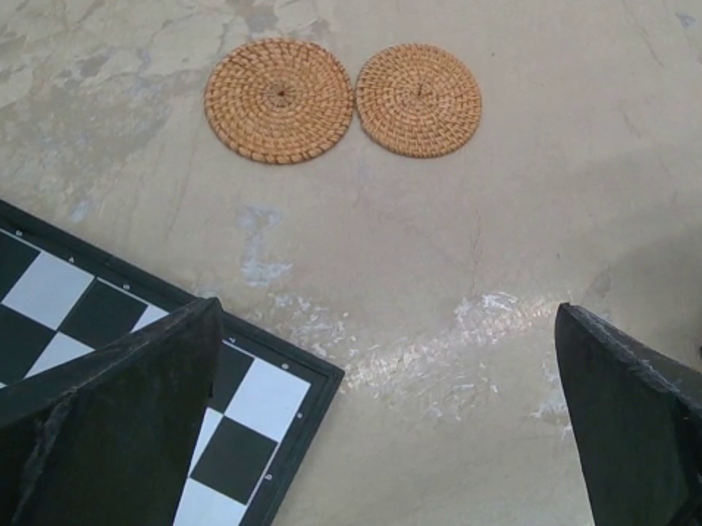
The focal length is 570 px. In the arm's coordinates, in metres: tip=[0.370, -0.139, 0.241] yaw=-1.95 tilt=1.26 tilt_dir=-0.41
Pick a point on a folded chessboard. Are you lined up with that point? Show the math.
Folded chessboard: at (28, 306)
Going straight down, the gripper lands at: (357, 408)
Error right in the picture ~ -0.192 m
Error up in the picture ~ 0.049 m
Picture right, in the arm's axes = (cos(yaw), sin(yaw)) = (cos(-1.95), sin(-1.95)) = (-0.370, -0.929)
Picture up, in the arm's axes = (-sin(yaw), cos(yaw)) = (0.929, -0.370)
Move = error right * picture right + error up * picture up = -0.192 * (-0.370, -0.929) + 0.049 * (0.929, -0.370) = (0.117, 0.160) m
Goal = tip + move = (0.370, -0.139) + (0.117, 0.160) = (0.487, 0.021) m
Distance to move = sqrt(0.117**2 + 0.160**2) = 0.198 m
Lined up (within 0.02 m)? 0.198 >= 0.02, so no
